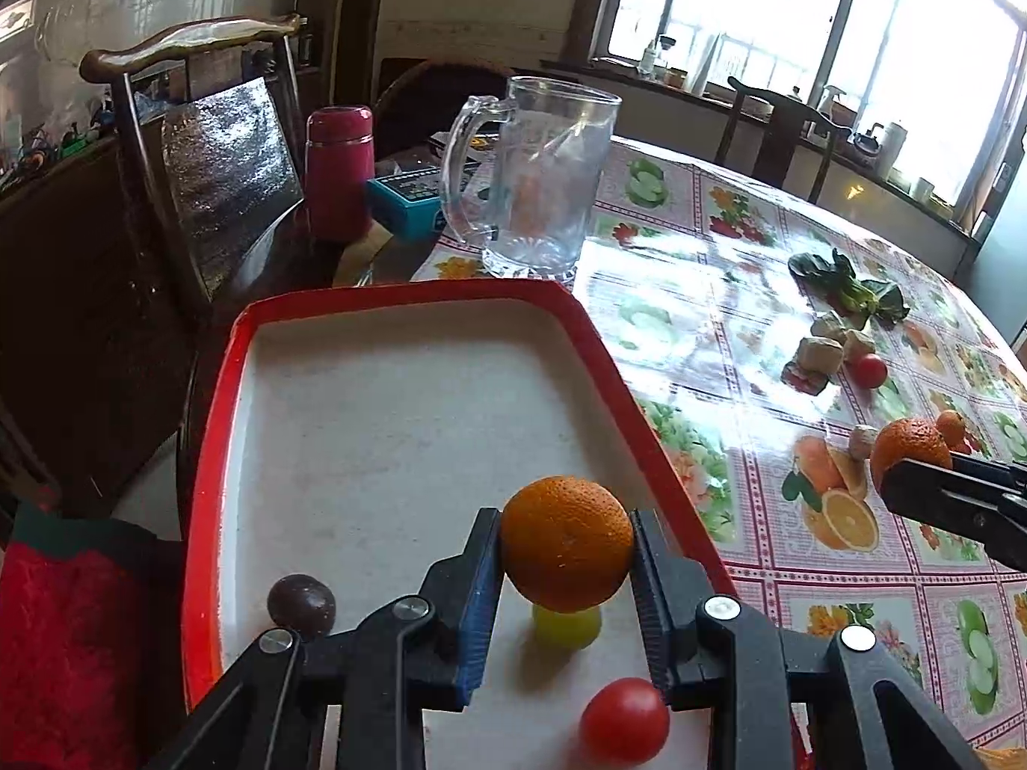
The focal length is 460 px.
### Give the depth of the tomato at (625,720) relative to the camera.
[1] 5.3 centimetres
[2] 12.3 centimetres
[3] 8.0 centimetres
2

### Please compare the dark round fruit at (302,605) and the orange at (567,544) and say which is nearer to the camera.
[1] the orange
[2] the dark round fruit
1

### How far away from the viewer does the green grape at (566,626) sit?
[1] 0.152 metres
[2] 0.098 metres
1

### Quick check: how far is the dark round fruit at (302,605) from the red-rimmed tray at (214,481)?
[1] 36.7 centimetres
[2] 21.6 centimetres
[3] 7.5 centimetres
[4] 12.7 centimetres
3

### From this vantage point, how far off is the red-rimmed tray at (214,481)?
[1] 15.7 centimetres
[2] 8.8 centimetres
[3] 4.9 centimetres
1

